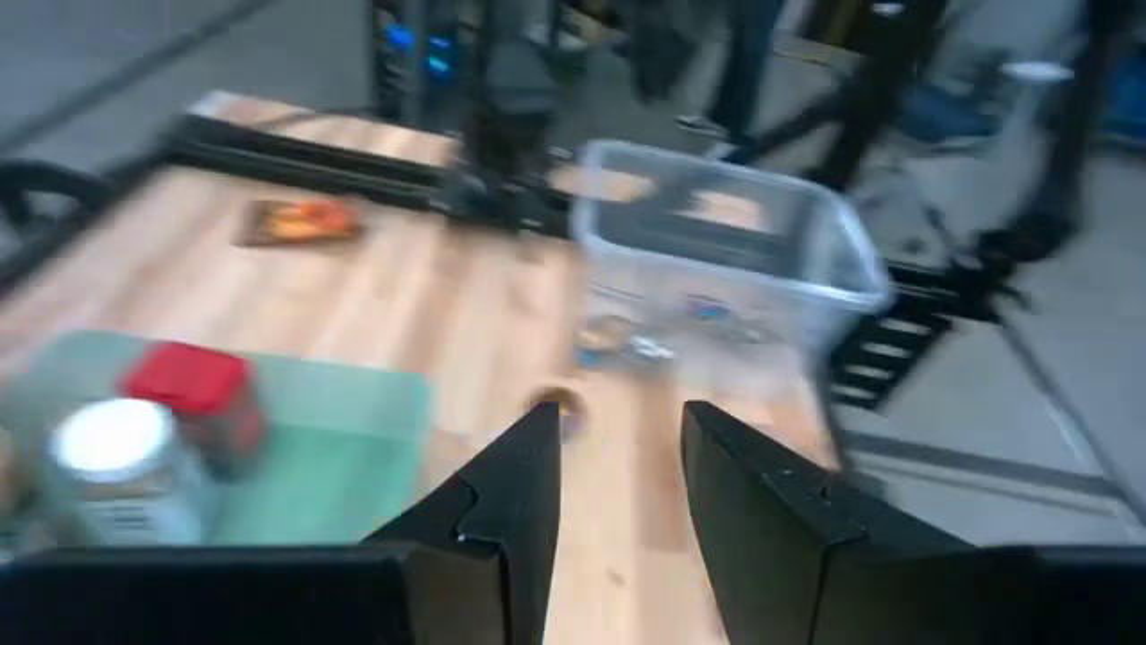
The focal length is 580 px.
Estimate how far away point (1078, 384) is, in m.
2.121
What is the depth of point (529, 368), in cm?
53.4
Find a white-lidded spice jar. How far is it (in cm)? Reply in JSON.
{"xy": [145, 493], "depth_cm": 30.6}
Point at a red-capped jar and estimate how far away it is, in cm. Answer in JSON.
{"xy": [188, 377], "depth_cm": 36.0}
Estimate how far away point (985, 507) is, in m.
1.626
